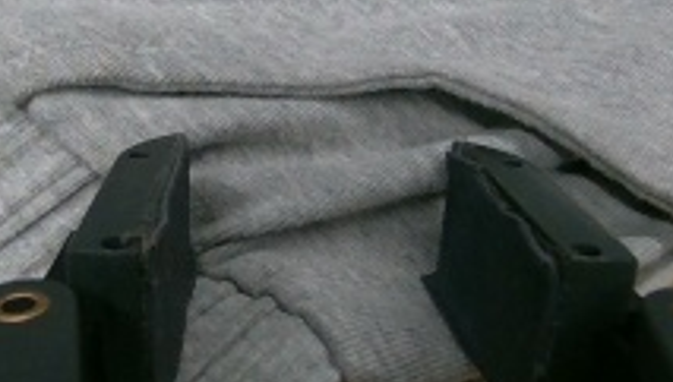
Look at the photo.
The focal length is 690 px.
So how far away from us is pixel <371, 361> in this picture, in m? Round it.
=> About 0.09 m
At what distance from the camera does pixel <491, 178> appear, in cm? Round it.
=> About 9 cm
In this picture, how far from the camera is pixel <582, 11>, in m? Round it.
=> About 0.13 m
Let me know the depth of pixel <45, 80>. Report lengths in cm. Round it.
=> About 11 cm
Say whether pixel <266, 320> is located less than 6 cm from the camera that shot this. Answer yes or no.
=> No
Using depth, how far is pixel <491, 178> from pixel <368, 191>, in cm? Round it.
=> About 2 cm
